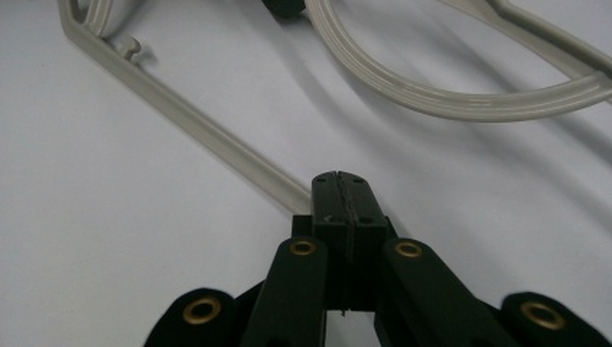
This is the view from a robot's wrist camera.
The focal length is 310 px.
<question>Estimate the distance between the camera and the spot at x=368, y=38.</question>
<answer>About 159 millimeters</answer>
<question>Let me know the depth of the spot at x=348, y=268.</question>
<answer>About 74 millimeters</answer>
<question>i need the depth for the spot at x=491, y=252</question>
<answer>About 117 millimeters</answer>
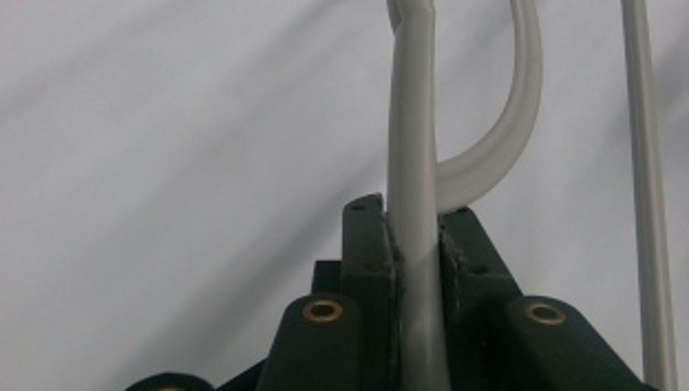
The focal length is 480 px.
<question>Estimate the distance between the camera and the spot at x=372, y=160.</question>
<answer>About 229 millimeters</answer>
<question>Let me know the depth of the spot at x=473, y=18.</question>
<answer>About 280 millimeters</answer>
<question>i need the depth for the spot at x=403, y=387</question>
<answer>About 79 millimeters</answer>
